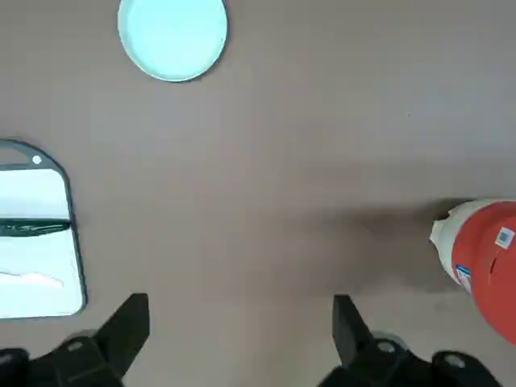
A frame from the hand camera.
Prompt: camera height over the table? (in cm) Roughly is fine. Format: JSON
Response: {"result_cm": 57}

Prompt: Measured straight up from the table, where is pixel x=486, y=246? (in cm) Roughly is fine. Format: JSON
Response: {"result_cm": 14}

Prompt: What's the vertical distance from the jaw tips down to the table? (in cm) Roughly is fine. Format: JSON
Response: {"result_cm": 42}

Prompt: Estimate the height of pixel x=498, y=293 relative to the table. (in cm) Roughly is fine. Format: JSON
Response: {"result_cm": 18}

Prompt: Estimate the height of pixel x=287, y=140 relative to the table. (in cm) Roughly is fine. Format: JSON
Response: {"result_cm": 0}

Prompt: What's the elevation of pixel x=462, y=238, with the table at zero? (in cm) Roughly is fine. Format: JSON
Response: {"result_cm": 9}

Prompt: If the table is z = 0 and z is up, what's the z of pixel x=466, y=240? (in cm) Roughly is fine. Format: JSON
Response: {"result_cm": 10}

